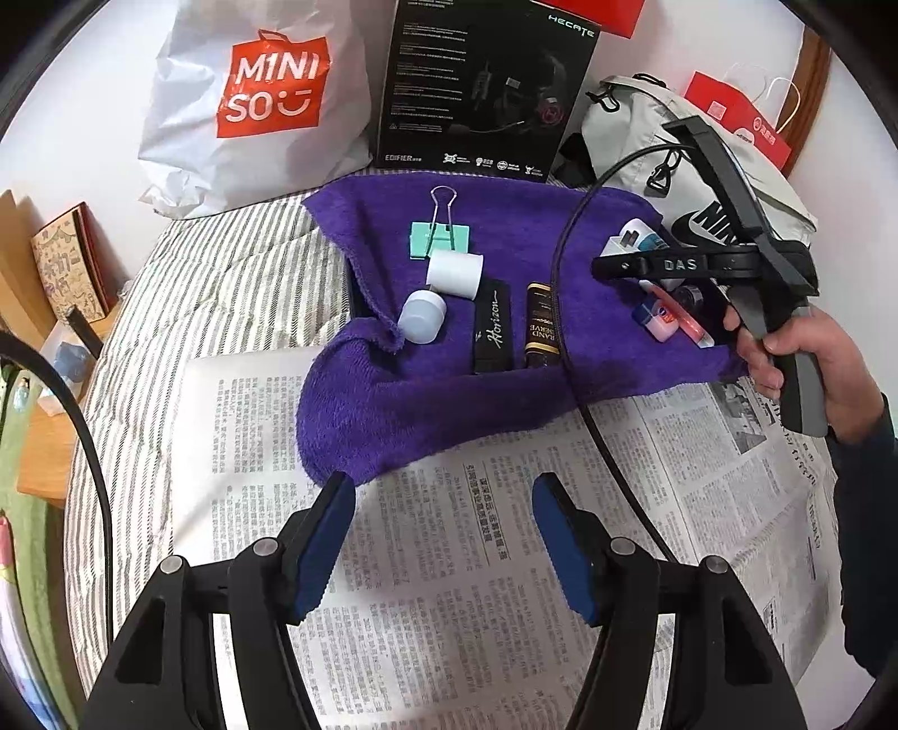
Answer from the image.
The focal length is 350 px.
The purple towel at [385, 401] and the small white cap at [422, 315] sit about 6.4 centimetres from each other.
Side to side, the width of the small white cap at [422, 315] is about 2.3 centimetres.
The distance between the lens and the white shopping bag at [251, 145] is 19.5 centimetres.
